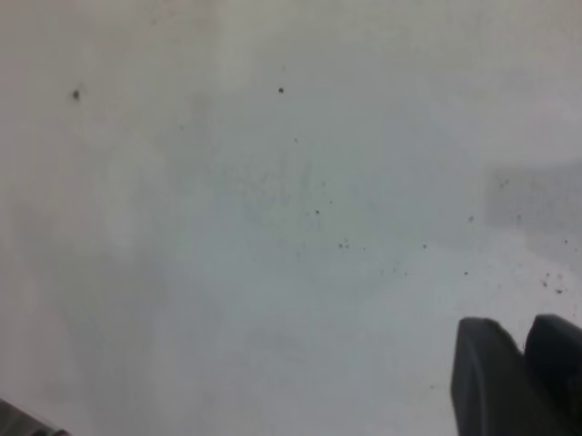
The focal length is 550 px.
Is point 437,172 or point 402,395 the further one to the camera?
point 402,395

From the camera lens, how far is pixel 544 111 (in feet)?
0.546

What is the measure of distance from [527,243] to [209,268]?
0.137 m

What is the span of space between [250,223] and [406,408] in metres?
0.100

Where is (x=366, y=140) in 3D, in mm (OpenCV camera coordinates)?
(29, -29, 197)

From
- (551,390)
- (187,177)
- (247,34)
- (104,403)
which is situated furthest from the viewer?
(104,403)

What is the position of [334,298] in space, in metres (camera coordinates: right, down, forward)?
(0.020, 0.031, 0.227)

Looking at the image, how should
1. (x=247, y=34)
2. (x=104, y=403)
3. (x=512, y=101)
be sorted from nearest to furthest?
(x=512, y=101)
(x=247, y=34)
(x=104, y=403)

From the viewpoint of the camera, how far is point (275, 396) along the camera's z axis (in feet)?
0.867

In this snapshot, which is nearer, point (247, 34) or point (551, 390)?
point (551, 390)

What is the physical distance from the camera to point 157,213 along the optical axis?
26.1cm

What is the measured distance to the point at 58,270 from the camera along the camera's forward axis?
31.5cm

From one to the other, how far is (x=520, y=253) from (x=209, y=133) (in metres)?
0.128

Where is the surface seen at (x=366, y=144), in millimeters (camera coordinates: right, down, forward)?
(29, -28, 198)

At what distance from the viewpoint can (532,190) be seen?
176 mm

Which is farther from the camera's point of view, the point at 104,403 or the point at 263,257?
the point at 104,403

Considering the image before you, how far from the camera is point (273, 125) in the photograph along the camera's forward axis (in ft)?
0.702

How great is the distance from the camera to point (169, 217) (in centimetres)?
25.8

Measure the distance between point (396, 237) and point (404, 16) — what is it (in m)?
0.076

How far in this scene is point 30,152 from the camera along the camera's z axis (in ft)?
0.955

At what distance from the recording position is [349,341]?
0.759 ft

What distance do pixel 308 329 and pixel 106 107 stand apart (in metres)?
0.135

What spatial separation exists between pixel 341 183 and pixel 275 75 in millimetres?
47
